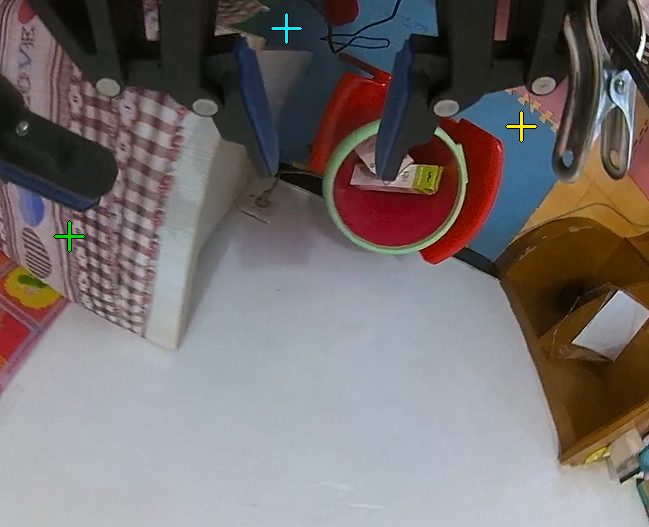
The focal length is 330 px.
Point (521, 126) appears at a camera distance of 86.2 centimetres.
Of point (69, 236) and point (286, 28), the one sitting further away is point (286, 28).
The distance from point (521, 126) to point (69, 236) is 116.2 centimetres.
